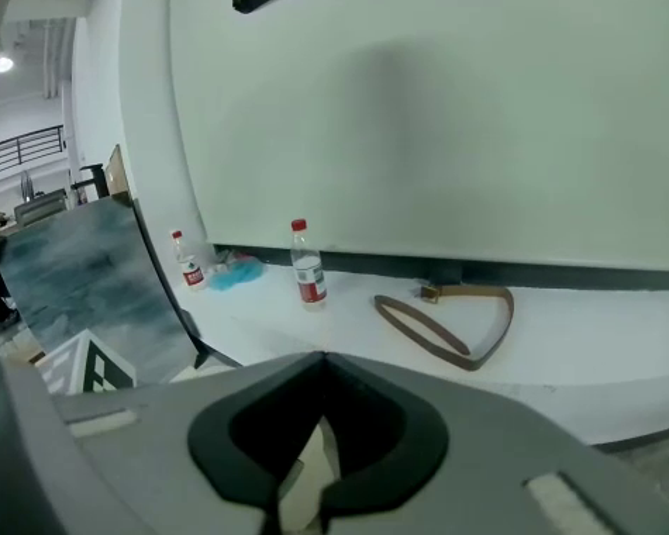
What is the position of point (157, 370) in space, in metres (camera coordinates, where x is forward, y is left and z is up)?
(0.674, 0.720, -0.441)

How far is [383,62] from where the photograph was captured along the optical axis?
0.963 feet

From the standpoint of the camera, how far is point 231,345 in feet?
2.135

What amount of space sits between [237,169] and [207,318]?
0.502 m

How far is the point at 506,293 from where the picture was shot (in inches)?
16.49

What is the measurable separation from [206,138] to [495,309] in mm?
966

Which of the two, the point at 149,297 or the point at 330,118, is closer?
the point at 330,118

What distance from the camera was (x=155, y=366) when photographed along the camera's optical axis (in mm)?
669

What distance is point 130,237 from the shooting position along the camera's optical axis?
1.837 feet

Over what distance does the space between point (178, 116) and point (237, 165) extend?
0.435 meters

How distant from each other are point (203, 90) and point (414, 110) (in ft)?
2.195

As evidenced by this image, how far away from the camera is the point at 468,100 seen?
271mm

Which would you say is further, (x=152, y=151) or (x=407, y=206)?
(x=152, y=151)

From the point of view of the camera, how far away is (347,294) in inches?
22.12

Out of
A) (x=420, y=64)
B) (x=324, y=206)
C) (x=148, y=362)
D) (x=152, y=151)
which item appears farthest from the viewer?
(x=148, y=362)

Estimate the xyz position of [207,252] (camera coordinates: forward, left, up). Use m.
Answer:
(0.846, 0.558, 0.059)

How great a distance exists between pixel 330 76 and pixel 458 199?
0.364 meters

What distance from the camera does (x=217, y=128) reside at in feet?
1.758

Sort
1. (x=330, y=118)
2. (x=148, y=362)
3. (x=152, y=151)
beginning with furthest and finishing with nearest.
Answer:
1. (x=148, y=362)
2. (x=152, y=151)
3. (x=330, y=118)

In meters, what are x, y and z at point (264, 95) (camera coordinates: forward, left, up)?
(0.422, 0.176, 0.435)

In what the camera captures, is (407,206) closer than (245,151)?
Yes

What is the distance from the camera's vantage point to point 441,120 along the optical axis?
0.309 m

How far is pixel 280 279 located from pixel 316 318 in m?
0.260
